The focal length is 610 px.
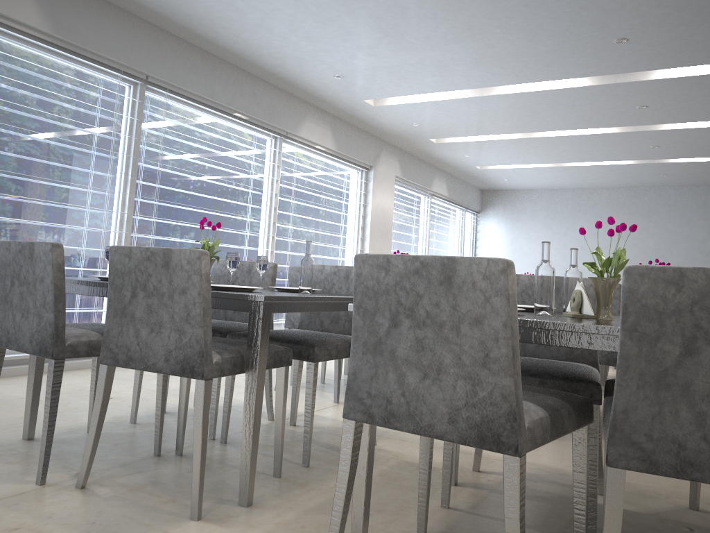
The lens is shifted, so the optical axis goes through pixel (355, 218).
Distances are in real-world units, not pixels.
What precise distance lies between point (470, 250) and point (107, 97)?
8.04 m

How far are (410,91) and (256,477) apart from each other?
4.32 m

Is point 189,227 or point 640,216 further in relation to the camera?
point 640,216

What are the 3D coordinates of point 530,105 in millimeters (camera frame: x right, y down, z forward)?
(1717, -1101, 6011)

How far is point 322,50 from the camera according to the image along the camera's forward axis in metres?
4.89

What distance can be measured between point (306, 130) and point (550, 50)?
2654 mm

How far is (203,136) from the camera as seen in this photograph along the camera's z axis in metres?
5.28

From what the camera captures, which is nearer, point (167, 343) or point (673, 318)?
point (673, 318)

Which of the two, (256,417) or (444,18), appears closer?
(256,417)

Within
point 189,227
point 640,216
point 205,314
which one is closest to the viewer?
point 205,314

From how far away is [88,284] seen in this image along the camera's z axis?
7.39 ft

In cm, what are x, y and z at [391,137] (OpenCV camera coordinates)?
(46, -101, 771)

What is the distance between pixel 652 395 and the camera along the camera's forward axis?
44.2 inches

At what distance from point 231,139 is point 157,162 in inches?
40.9

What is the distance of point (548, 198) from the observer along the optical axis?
10.8 m

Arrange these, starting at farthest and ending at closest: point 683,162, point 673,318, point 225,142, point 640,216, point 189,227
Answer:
point 640,216 > point 683,162 > point 225,142 > point 189,227 > point 673,318

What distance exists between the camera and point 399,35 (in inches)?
177

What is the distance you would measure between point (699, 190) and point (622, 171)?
1.74m

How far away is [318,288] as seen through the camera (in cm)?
285

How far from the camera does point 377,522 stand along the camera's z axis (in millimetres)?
1791

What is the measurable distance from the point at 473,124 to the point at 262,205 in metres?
2.55

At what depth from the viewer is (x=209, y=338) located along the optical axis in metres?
1.81

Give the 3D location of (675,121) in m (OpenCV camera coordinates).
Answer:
(3.26, -0.98, 6.24)
